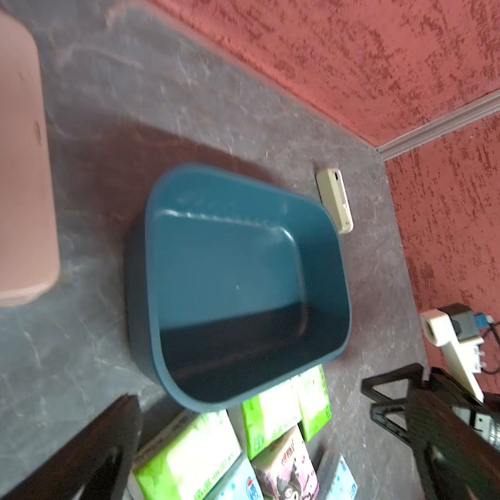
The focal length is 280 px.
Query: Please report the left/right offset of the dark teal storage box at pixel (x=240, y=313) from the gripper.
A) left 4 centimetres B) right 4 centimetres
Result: A
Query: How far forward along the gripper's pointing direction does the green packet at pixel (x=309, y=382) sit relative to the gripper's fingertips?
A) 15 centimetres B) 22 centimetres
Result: A
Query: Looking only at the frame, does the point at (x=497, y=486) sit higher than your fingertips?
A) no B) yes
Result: A
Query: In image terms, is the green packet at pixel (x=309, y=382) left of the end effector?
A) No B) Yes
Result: A
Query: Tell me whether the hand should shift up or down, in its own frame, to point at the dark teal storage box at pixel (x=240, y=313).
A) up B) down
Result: B
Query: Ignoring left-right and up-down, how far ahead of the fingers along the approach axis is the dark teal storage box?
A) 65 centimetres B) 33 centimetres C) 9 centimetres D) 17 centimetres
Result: D
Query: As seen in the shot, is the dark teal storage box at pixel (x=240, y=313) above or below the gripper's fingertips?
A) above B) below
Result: A
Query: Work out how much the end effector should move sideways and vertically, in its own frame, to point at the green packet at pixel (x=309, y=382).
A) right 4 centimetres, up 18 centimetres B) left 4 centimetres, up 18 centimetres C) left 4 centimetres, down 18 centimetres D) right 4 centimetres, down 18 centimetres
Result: D
